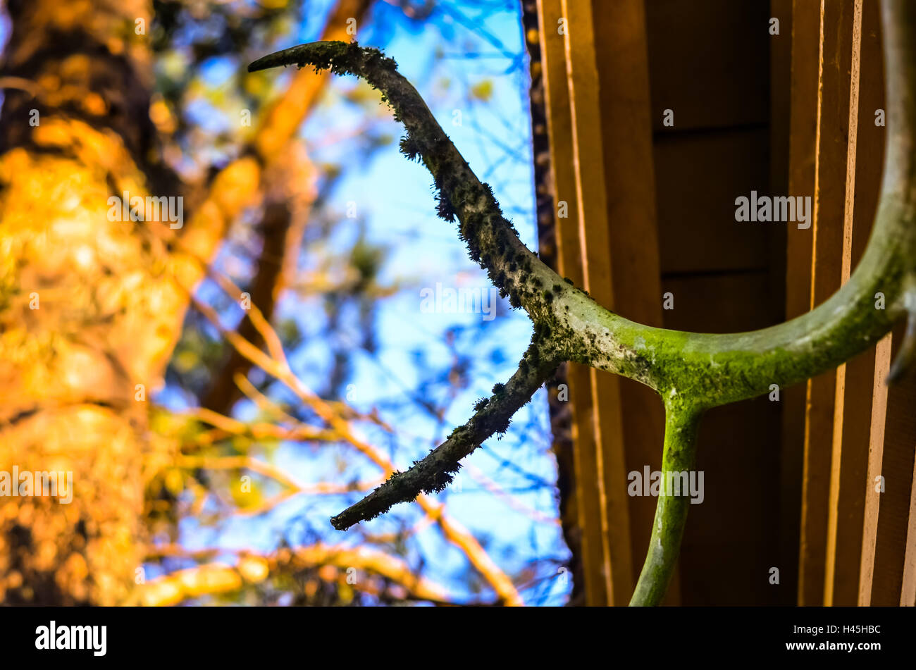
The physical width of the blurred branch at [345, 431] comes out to 0.03 m.
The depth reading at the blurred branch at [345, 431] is 2.34 m.
